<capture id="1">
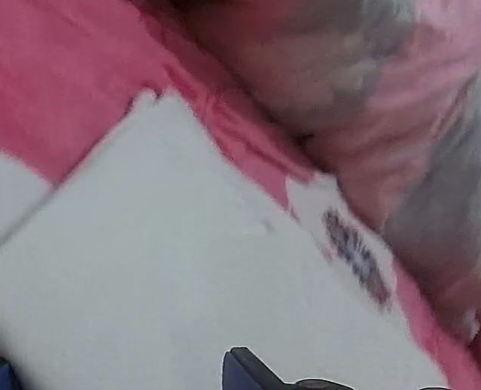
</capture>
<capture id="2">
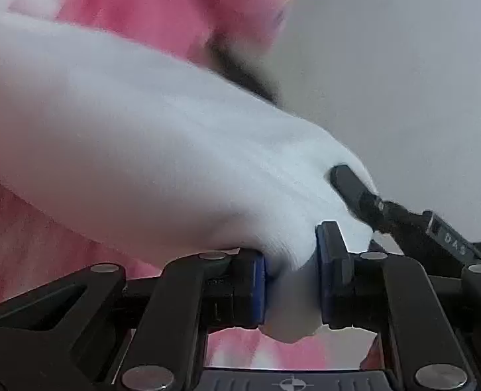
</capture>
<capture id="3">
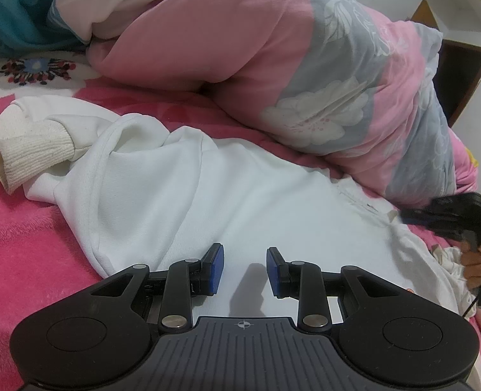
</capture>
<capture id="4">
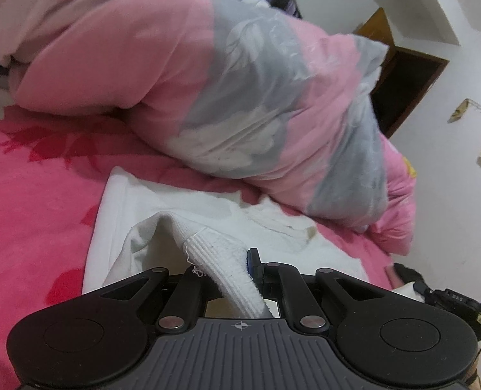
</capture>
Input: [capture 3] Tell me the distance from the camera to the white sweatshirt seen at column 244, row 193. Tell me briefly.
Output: Roughly 8.1 inches.
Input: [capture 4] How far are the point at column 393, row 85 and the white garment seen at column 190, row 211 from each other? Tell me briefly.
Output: About 101.8 inches apart.
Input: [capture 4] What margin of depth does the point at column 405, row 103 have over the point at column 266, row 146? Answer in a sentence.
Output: I'd say 55.9 inches.
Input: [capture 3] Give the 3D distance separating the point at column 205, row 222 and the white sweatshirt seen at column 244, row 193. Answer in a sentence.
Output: My estimate is 2.3 inches.
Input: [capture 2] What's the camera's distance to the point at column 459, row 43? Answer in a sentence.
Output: I'd estimate 56.7 inches.
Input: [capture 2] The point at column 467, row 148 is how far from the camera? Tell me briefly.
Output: Looks like 54.7 inches.
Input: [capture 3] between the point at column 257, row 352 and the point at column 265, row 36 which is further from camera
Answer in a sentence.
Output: It's the point at column 265, row 36.
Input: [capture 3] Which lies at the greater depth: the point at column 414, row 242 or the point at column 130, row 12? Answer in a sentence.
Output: The point at column 414, row 242 is farther.
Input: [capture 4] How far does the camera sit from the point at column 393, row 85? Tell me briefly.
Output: Roughly 74.9 inches from the viewpoint.
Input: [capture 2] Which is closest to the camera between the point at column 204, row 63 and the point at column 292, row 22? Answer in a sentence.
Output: The point at column 204, row 63 is closer.
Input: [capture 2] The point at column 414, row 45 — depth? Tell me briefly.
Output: About 59.0 inches from the camera.
